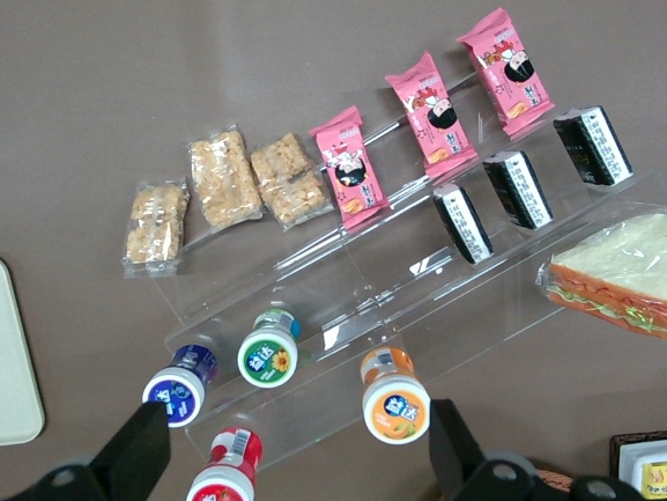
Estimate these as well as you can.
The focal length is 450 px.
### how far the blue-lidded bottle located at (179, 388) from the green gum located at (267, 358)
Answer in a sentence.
Between the blue-lidded bottle located at (179, 388) and the green gum located at (267, 358), the distance is 8.9 cm.

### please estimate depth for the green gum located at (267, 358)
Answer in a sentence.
The range from the camera to the green gum located at (267, 358) is 41.7 cm.

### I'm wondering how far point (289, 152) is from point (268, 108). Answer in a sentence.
Point (289, 152) lies at a distance from point (268, 108) of about 6.9 cm.

